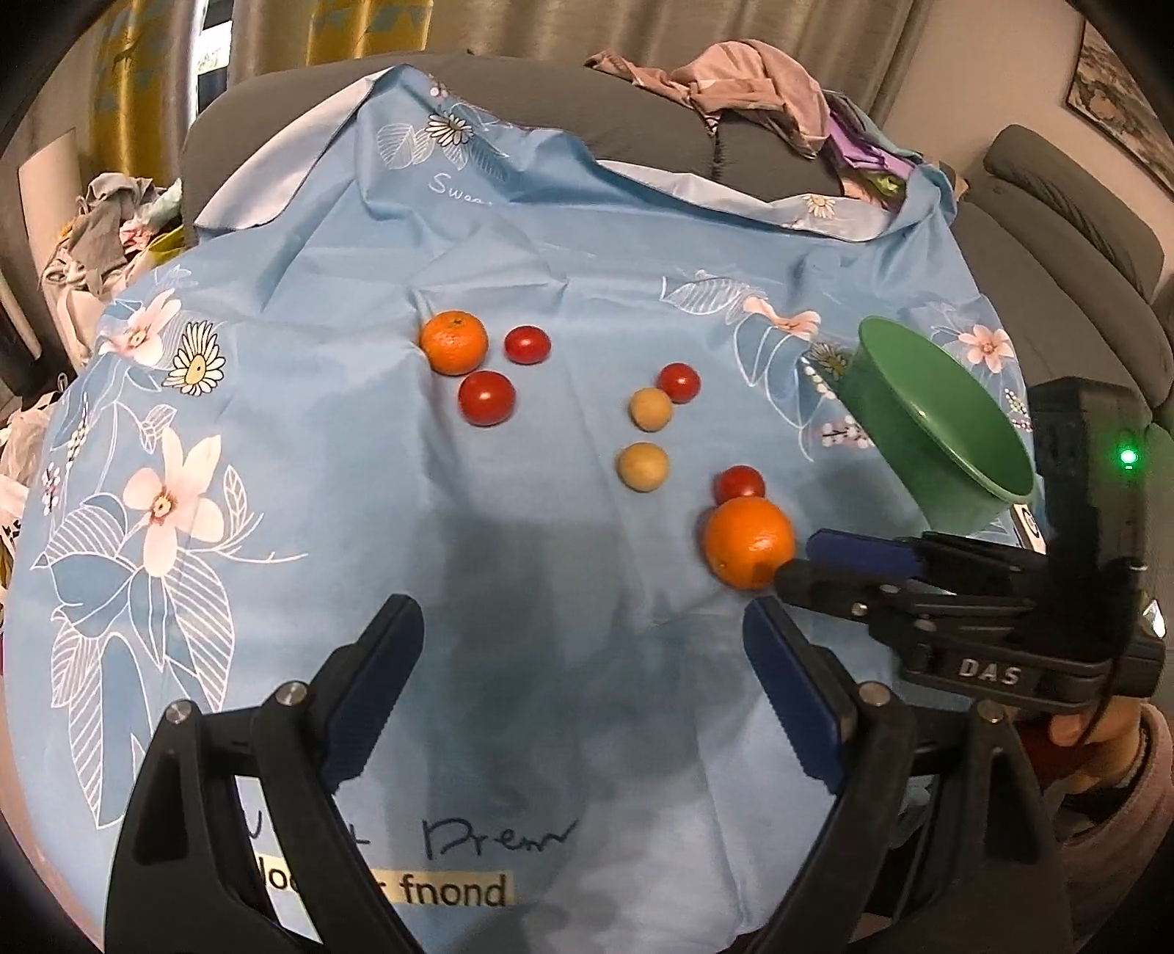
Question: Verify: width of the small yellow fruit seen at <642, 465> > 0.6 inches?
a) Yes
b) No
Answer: a) Yes

